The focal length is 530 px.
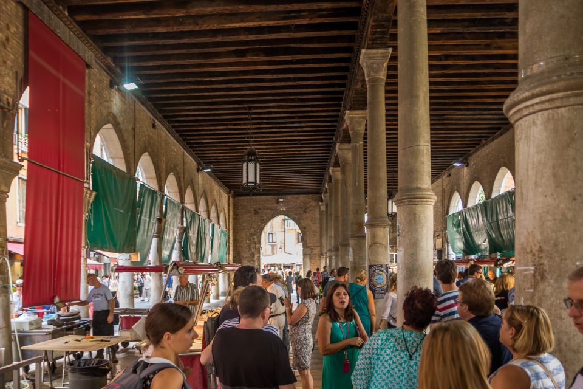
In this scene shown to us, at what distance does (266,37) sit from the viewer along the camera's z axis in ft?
31.6

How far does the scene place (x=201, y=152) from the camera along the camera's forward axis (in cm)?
1920

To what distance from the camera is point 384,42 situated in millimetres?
8930

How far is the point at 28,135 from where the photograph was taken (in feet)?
24.3

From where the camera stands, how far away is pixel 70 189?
28.6ft

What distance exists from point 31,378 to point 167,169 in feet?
28.0

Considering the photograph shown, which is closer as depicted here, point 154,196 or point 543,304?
point 543,304

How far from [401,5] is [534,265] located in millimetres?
4713

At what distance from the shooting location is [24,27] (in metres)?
7.65

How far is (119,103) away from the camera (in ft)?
37.8

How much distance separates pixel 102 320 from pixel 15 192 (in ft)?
37.9

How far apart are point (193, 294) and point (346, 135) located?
293 inches

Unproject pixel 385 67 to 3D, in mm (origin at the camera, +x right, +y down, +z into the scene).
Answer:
(1652, -2215, 9219)

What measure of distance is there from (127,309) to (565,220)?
34.8 feet

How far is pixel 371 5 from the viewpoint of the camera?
8266 mm

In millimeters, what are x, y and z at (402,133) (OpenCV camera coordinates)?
(1302, -717, 6191)

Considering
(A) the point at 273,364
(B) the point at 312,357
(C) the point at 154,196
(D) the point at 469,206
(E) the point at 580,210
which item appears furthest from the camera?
(D) the point at 469,206

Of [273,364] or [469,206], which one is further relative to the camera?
[469,206]

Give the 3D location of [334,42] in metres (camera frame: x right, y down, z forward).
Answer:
(0.82, -2.88, 10.00)

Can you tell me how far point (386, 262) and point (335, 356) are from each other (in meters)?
5.41

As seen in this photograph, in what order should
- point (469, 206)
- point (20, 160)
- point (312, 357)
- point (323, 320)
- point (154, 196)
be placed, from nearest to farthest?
point (323, 320) < point (20, 160) < point (312, 357) < point (154, 196) < point (469, 206)

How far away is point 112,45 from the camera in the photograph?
1003 cm

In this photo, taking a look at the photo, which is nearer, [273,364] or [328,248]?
[273,364]
